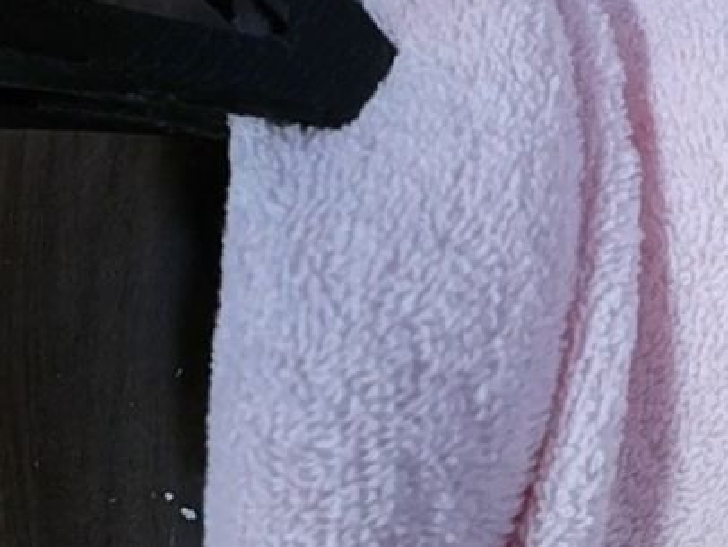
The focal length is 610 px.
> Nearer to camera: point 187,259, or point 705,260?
Point 705,260
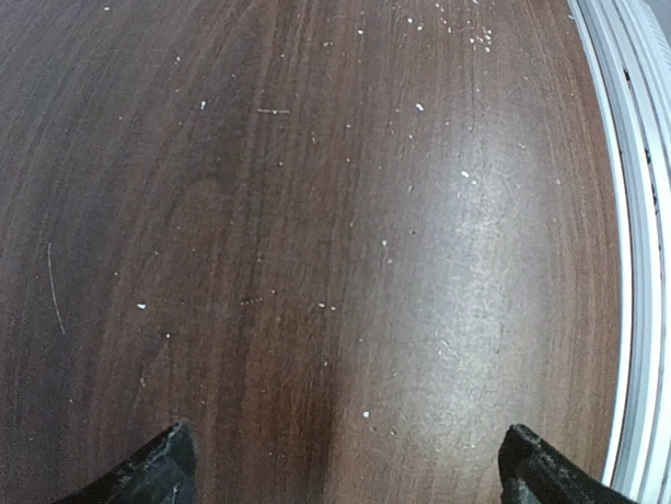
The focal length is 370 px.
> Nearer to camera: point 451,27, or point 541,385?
Point 541,385
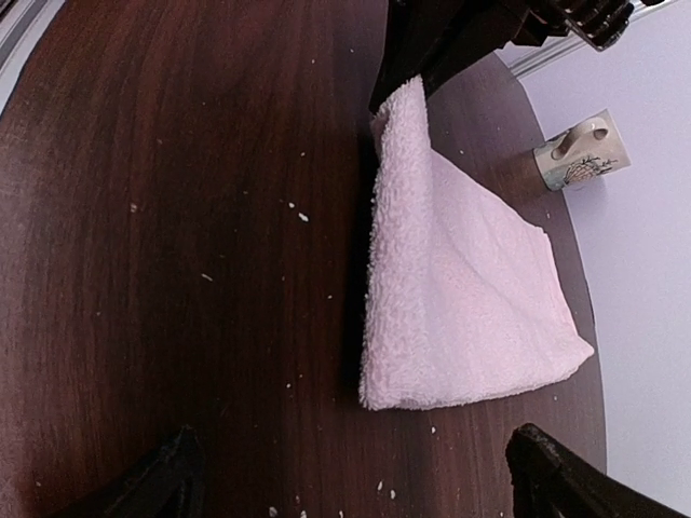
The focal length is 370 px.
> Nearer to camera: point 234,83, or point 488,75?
Point 234,83
